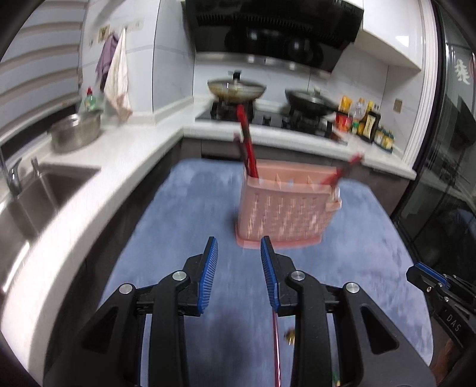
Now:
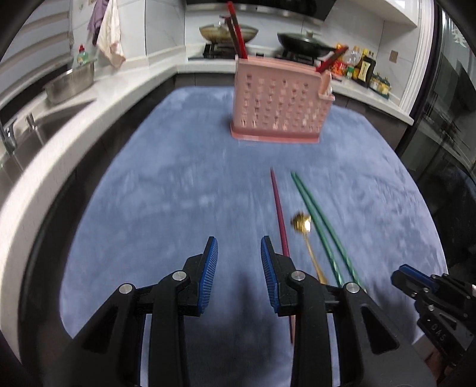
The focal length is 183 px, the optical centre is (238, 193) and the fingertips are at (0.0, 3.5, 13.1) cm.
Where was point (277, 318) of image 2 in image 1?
out of view
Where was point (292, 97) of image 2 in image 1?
[298, 210]
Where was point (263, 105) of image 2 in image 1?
[269, 217]
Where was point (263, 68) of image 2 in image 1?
[271, 191]
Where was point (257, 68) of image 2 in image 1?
[265, 190]
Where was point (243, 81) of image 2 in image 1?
[251, 198]
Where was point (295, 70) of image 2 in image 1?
[303, 191]
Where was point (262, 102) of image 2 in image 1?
[269, 215]
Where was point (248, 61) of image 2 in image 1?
[257, 183]
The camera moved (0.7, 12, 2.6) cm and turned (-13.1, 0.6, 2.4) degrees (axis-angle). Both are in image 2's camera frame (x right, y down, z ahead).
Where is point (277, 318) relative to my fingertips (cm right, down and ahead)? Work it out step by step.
Same point in image 1: out of view, so can't triangulate
Estimated depth ≈ 15.1 cm
Right of the camera ≈ 3.9 cm
Down from the camera ≈ 12.6 cm
From the fingertips = (right, down, depth) − fingertips = (3.9, 12.6, 15.1) − (0.0, 3.5, 13.1) = (3.9, 9.1, 2.0) cm
Is that point where the fingertips would close? no
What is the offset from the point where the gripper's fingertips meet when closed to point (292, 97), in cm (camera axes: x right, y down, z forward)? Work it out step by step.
Same point in image 1: (298, 210)
Lens distortion: too large to triangulate
Estimated depth ≈ 26.4 cm
Right of the camera ≈ 8.9 cm
Down from the camera ≈ -15.9 cm
From the fingertips = (right, down, depth) − fingertips = (8.9, -15.9, 26.4) − (0.0, 3.5, 13.1) = (8.9, -19.4, 13.3) cm
Is that point where the fingertips would close? no
